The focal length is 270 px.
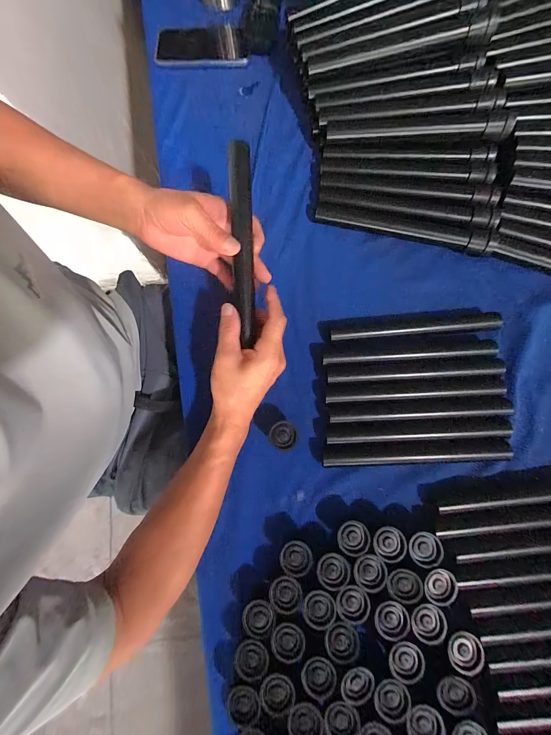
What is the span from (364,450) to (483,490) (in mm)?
145

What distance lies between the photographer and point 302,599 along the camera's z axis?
0.29 metres

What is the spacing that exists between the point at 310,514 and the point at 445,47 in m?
0.65

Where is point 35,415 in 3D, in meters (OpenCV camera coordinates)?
(-0.215, 0.043, 0.245)

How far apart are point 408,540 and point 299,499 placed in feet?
0.41

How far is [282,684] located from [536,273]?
1.893ft

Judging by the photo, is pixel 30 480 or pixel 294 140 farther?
pixel 294 140

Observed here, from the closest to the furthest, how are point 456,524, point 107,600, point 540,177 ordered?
point 107,600 < point 456,524 < point 540,177

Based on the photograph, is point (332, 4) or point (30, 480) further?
point (332, 4)

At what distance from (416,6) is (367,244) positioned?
32.5cm

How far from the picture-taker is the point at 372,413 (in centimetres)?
33.9

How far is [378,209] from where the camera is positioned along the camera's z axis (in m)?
0.39

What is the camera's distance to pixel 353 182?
404 millimetres

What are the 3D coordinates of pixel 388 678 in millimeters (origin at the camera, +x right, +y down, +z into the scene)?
(111, 306, 269)

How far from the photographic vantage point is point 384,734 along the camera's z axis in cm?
25.6

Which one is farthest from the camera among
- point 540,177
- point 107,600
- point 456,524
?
point 540,177

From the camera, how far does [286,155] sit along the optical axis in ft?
1.41

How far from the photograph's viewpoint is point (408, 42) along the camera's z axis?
0.38 m

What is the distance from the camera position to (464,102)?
378 millimetres

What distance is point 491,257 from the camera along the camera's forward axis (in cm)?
38.6

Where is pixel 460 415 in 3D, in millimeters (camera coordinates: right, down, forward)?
(226, 59, 333)

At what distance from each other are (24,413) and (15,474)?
50mm
